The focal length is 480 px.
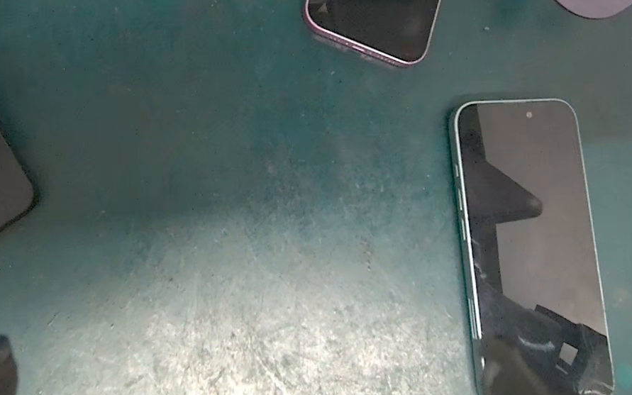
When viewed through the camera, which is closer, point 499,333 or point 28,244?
point 28,244

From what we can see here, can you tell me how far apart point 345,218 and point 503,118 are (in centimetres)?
10.2

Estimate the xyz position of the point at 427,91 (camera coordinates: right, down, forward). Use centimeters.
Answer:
(6.0, -5.6, 27.1)

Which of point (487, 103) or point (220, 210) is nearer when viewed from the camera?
point (220, 210)

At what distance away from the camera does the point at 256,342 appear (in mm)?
245

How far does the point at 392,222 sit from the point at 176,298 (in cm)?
11.6

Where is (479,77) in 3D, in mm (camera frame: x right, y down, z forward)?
(91, -65, 279)

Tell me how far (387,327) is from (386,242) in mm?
39

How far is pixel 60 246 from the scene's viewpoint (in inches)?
8.62

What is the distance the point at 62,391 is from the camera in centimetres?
22.1

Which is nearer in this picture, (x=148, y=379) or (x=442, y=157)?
(x=148, y=379)

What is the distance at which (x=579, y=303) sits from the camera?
285 mm

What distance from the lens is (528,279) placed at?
0.278 meters

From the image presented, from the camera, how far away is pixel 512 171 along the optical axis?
0.902 ft

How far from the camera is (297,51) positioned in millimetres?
250

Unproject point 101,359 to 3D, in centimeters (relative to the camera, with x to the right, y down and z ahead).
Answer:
(-10.1, 6.9, 22.5)

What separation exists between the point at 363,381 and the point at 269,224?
0.277 feet

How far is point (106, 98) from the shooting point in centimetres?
22.3

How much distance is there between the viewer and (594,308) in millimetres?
287

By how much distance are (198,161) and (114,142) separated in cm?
4.3

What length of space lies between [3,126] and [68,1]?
2.62 inches
